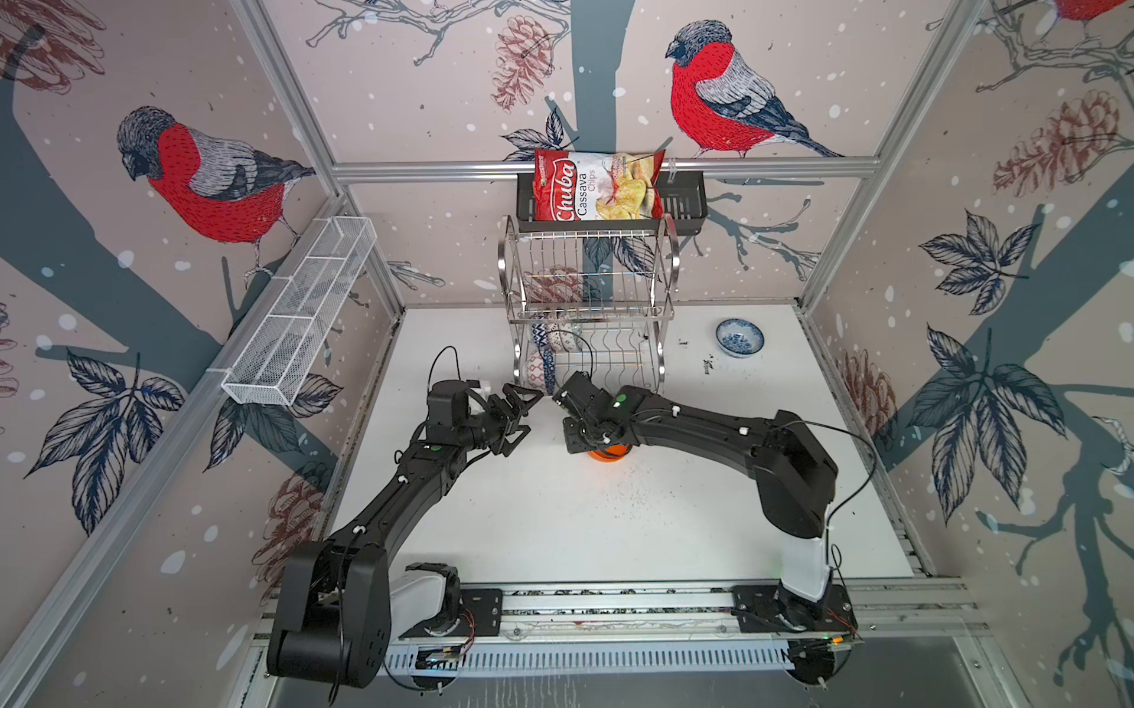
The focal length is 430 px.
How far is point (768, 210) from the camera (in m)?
1.086
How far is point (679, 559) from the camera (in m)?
0.810
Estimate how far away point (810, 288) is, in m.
1.241
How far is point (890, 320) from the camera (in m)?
0.943
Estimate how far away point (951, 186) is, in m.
0.780
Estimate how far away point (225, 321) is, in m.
0.705
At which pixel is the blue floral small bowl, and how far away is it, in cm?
(737, 337), 114.6 cm
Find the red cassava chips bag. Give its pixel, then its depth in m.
(593, 186), 0.903 m
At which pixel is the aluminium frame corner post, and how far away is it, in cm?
(279, 64), 78.7 cm
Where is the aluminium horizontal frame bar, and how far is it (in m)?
(341, 166), 0.959 m
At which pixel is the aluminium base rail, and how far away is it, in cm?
(624, 629), 73.1 cm
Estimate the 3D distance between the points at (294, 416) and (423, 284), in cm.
51.4
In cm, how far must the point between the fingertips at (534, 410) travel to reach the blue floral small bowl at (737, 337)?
60.8
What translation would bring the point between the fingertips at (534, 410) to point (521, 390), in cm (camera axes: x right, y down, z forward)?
-1.9, -4.6, -5.2
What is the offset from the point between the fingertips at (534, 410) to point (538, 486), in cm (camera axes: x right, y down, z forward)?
0.4, 16.7, 5.2
